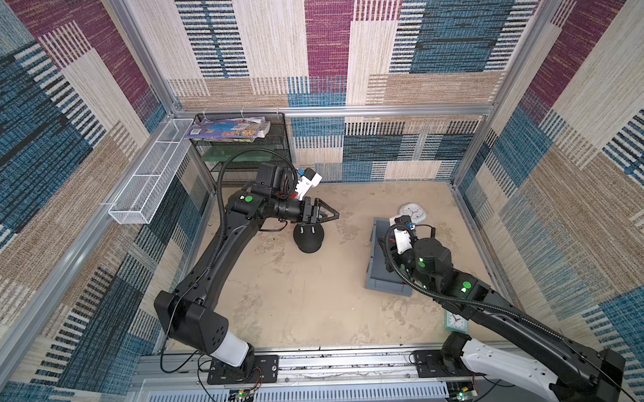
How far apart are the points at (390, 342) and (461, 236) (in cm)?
54.5
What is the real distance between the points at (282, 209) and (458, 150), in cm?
91.6
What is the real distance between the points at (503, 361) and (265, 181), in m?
0.67
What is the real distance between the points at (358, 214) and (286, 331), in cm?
54.6
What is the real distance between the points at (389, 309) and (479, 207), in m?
0.62
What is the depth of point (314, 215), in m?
0.61
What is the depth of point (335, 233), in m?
1.06
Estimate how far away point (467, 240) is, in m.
1.04
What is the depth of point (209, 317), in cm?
42.0
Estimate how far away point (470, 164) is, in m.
1.16
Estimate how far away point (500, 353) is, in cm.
58.3
